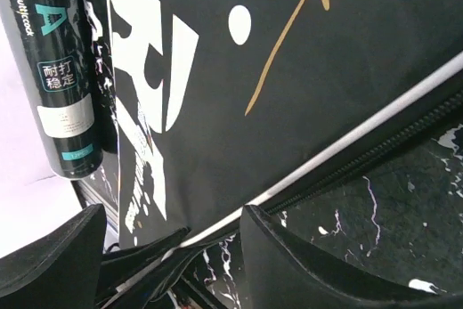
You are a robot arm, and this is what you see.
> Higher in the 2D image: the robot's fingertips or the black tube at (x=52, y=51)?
The black tube at (x=52, y=51)
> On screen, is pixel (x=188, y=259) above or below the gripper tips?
Below
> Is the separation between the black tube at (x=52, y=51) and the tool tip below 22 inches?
Yes
